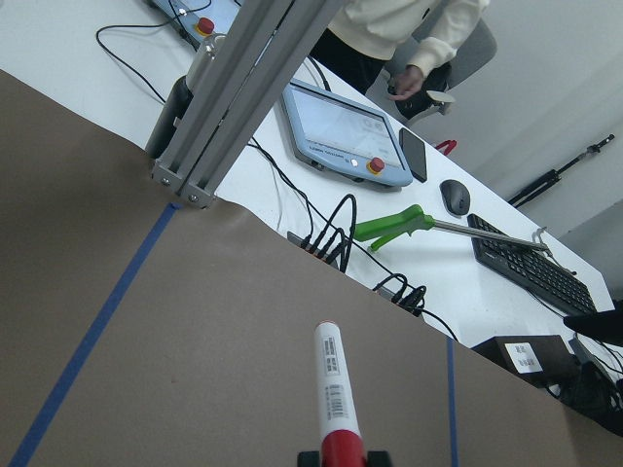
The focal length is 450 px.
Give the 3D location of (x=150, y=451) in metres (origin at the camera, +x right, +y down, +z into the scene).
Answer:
(-0.121, 0.164, 0.340)

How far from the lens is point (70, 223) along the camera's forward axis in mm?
404

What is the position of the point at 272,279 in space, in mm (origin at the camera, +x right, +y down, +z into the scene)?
(-44, 49, 502)

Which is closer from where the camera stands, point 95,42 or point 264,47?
point 264,47

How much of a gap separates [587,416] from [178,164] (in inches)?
30.37

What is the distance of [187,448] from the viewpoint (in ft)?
1.168

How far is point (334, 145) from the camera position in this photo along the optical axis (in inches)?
33.20

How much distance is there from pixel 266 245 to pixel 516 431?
0.414m

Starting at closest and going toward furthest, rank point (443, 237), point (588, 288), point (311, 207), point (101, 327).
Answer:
1. point (101, 327)
2. point (311, 207)
3. point (443, 237)
4. point (588, 288)

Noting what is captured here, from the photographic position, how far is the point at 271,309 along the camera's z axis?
478 mm

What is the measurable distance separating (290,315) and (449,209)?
2.097ft

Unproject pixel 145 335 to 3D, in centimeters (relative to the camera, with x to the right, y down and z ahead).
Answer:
(-14.2, 8.6, 38.7)

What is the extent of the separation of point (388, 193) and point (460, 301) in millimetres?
256

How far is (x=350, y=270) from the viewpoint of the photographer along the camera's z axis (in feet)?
2.397

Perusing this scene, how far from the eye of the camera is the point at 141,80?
2.236ft

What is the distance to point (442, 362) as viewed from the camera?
0.588 meters

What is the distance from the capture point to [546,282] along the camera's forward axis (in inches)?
40.33

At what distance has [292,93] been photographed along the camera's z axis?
2.826 ft

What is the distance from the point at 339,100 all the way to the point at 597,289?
87.2 cm

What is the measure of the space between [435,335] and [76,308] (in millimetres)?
442

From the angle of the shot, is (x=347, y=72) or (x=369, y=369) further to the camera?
(x=347, y=72)

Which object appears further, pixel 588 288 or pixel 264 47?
pixel 588 288

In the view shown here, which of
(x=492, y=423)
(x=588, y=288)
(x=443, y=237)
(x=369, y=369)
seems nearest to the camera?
(x=369, y=369)
